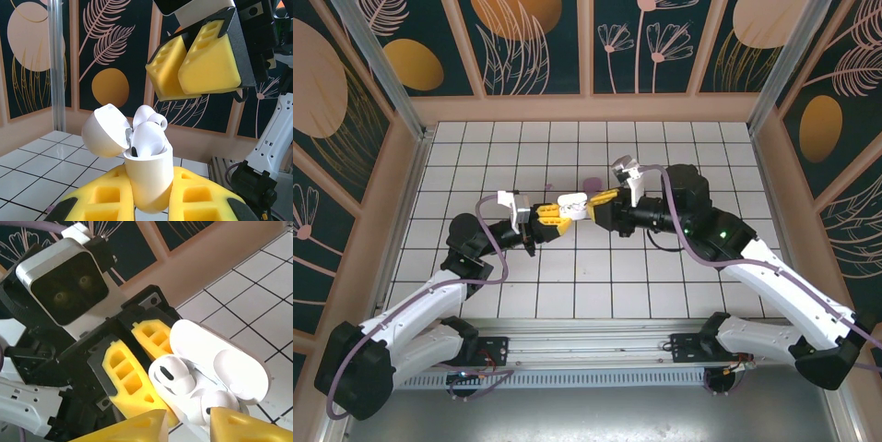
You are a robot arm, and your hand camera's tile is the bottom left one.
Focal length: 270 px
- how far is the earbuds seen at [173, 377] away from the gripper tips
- Around 1.4 in to the earbuds seen at [173, 377].
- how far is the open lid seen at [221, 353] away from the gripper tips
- Around 1.6 in to the open lid seen at [221, 353].
